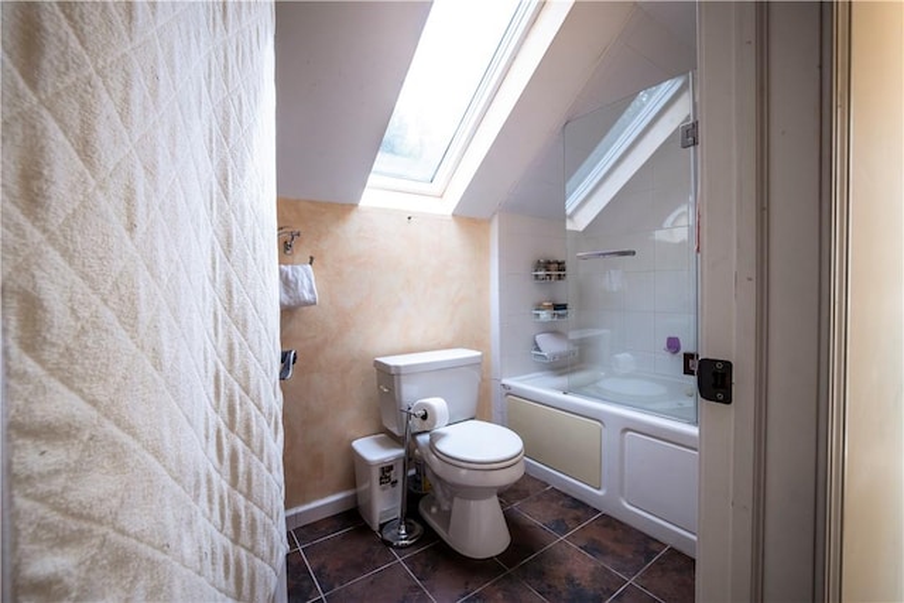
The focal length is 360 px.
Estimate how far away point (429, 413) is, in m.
1.670
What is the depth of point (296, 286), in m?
1.592
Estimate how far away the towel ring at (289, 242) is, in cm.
169.2
